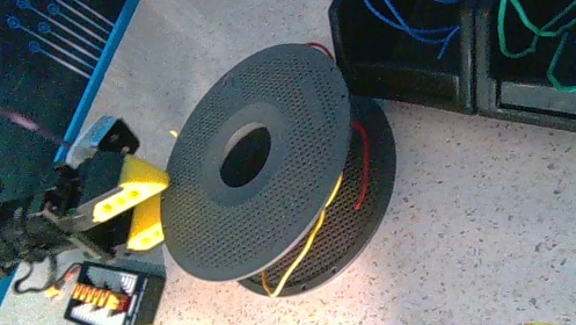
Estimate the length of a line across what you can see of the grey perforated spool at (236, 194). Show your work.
Physical span ~ 18.8 cm
Edge pixels: (192, 274), (317, 51)
Span in the image = sqrt((317 - 192)**2 + (274 - 51)**2) = 256 px
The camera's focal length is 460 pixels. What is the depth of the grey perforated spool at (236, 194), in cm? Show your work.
Distance from the camera = focal length * physical span / span in the image = 460 * 18.8 / 256 = 33.8 cm
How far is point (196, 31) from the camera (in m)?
0.623
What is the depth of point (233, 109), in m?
0.384
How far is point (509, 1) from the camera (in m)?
0.264
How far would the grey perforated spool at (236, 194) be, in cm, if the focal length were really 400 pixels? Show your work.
Distance from the camera = focal length * physical span / span in the image = 400 * 18.8 / 256 = 29.4 cm
